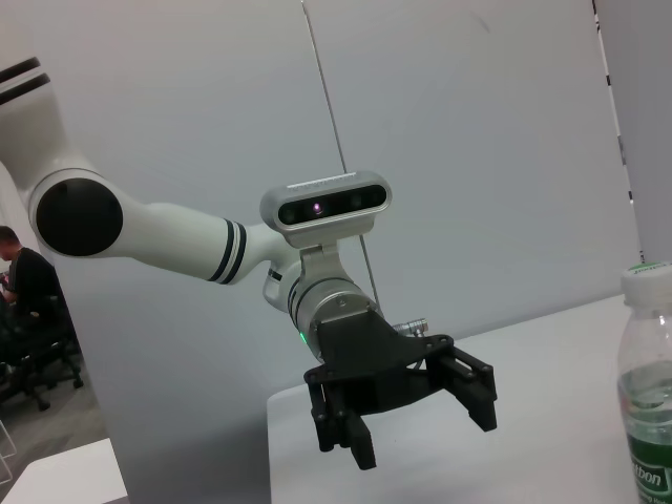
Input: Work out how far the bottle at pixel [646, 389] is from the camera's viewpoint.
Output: 36.5 cm
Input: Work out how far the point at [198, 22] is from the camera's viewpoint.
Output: 81.0 cm
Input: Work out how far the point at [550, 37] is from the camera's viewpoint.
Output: 88.7 cm
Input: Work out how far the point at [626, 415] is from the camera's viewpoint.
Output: 37.9 cm
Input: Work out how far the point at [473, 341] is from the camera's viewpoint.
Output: 89.9 cm
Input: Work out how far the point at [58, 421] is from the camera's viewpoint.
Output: 280.5 cm
